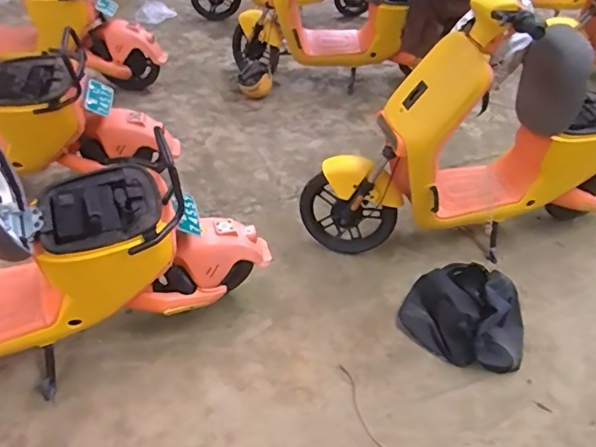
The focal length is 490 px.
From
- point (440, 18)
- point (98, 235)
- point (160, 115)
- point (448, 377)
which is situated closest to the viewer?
point (98, 235)

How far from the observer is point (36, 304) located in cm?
133.5

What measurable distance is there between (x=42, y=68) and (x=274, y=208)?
1.039 meters

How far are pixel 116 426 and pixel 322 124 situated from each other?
1836 mm

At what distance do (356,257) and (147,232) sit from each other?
0.958 meters

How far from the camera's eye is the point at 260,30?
277.2 centimetres

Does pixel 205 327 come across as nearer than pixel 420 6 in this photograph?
Yes

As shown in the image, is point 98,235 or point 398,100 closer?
point 98,235

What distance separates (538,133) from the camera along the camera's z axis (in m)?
1.717

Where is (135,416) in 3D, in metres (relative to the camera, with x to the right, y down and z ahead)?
(-0.479, 0.570, 1.450)

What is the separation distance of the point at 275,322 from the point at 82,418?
663mm

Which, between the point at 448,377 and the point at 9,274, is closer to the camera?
the point at 9,274

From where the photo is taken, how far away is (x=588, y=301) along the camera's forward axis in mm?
1822

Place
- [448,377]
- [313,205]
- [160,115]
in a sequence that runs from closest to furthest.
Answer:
[448,377], [313,205], [160,115]

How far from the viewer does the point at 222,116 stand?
105.58 inches

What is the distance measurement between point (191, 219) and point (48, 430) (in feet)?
2.420

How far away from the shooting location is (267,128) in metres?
2.588

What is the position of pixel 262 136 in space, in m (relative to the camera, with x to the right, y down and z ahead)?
(-0.184, -0.448, 2.527)

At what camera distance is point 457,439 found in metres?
1.437

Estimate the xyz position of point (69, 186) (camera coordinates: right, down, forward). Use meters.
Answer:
(-0.591, -0.097, 1.271)

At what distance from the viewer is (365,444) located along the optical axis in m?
1.399

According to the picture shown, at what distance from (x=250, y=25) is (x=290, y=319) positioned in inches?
70.30

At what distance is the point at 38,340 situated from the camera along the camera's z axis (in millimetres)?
1372
